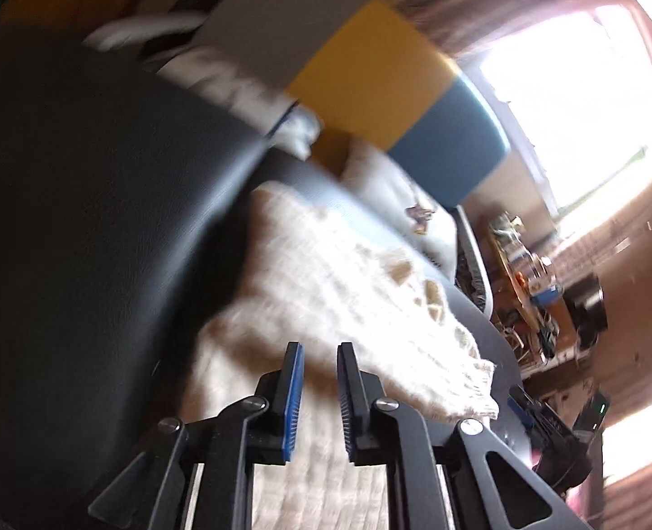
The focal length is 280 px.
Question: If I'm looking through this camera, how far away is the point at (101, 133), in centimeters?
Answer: Its depth is about 17.1 cm.

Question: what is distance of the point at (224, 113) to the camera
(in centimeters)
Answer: Roughly 30.0 cm.

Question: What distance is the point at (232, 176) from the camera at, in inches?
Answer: Its depth is about 10.1 in.

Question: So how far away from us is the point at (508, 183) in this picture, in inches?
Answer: 46.6 in, roughly.

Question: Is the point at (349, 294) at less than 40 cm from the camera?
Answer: yep

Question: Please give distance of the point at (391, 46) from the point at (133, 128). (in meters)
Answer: About 0.780 m, straight-line.

